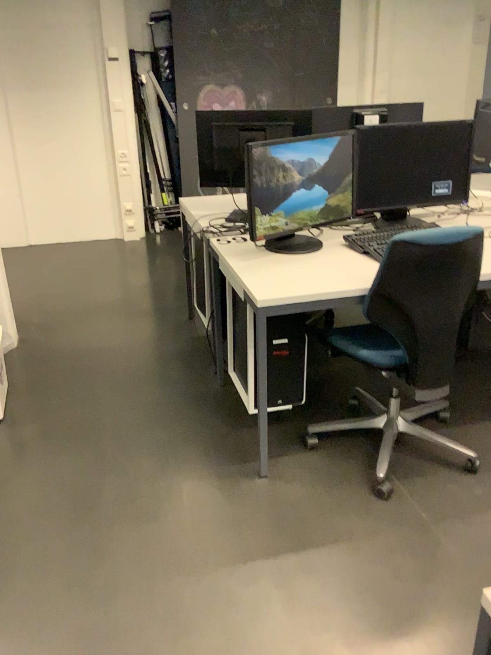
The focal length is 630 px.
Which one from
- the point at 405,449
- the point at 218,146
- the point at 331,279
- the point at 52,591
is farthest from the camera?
the point at 218,146

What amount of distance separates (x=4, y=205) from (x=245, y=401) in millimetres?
2427

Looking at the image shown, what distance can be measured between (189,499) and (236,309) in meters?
0.79

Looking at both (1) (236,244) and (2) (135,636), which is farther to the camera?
(1) (236,244)

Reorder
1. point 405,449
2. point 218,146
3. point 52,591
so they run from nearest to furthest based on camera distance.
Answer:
point 52,591 < point 405,449 < point 218,146

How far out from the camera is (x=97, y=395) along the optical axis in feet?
9.82

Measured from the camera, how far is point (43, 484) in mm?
2382

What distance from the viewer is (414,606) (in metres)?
1.82

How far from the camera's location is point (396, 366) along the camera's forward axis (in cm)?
229

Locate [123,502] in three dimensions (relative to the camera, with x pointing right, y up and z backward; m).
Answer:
(-0.44, -0.63, -2.28)

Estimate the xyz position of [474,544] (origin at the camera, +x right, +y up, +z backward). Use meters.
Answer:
(0.75, -0.71, -2.04)

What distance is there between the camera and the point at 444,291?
2092mm

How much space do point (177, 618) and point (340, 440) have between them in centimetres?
108

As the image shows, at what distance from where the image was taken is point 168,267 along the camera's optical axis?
4.67m

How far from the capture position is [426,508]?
222cm

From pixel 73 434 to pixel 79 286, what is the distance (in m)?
1.92

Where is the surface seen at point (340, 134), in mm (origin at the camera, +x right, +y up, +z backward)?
(408, 828, -2713)

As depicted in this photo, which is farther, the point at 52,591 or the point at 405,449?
the point at 405,449

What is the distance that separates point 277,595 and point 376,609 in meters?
0.29

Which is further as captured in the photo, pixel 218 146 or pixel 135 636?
pixel 218 146

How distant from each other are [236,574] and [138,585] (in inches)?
11.8

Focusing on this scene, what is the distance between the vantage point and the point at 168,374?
317 centimetres

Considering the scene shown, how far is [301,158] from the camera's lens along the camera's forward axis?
8.34ft
